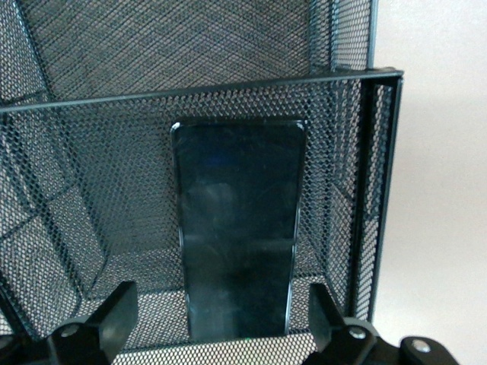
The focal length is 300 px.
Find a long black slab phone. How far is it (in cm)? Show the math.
Position in the image: (236, 220)
Edges: (180, 233), (296, 224)
Size in the image = √((296 - 180)² + (233 - 224)²) = 116 px
True size ≈ 6.8 cm
Distance = focal length × true size / size in the image = 300 × 6.8 / 116 = 17.6 cm
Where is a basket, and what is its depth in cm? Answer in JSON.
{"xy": [228, 88], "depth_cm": 12.6}
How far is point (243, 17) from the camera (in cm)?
24.7
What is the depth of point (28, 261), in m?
0.22
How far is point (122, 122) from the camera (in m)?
0.17
